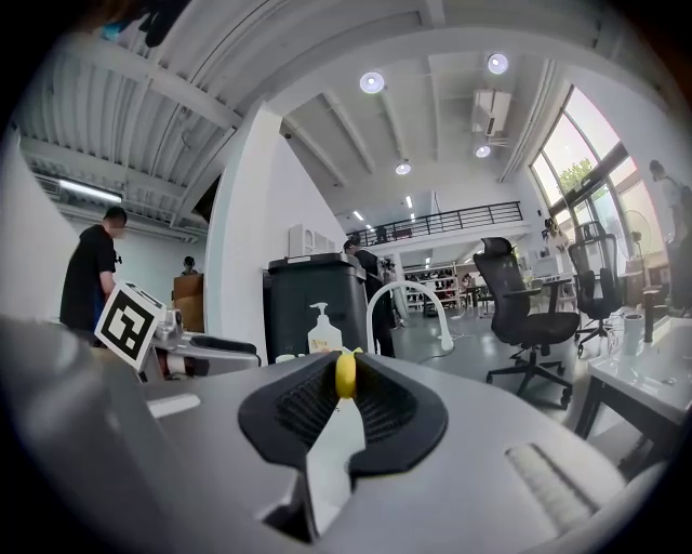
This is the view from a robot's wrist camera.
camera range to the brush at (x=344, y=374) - 9 cm
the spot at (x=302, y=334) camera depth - 80 cm
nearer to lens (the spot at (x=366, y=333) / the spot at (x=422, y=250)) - the spot at (x=366, y=333)
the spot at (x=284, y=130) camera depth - 381 cm
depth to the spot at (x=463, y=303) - 461 cm
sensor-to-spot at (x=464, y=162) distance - 447 cm
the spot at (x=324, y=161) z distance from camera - 526 cm
